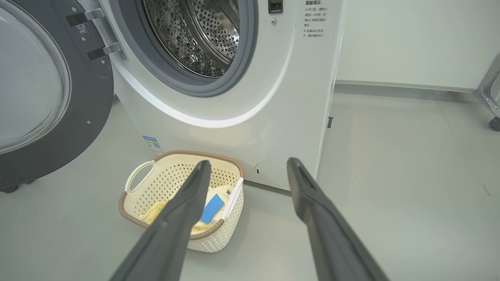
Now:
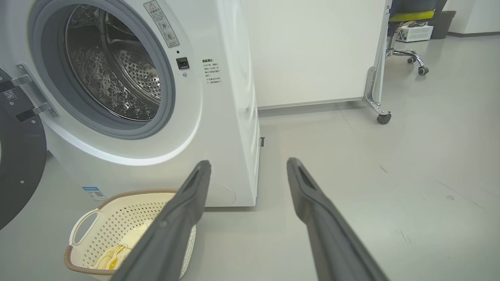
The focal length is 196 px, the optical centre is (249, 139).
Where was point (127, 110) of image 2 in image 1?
[192, 63]
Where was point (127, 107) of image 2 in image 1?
[193, 60]
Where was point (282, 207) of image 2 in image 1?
[345, 206]
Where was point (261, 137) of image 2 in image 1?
[330, 117]
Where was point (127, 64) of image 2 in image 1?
[199, 10]
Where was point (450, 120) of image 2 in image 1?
out of view
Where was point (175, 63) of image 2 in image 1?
[265, 4]
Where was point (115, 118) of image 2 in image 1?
[181, 71]
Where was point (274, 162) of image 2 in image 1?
[340, 150]
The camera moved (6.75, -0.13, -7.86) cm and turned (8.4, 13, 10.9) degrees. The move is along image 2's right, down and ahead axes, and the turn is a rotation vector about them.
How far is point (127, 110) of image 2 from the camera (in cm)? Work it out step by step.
Same point in image 1: (192, 63)
Lens distortion: small
Without the rotation = (192, 63) rotated by (-8.4, -13, -10.9) degrees = (131, 105)
Disparity in y = 105 - 110 = -5 px, too small to triangulate
Depth ≈ 56.6 cm
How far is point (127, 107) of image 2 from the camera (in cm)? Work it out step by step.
Same point in image 1: (193, 60)
Lens distortion: small
Without the rotation = (193, 60) rotated by (-8.4, -13, -10.9) degrees = (132, 102)
Disparity in x = 132 - 127 = 5 px, too small to triangulate
Depth ≈ 57.7 cm
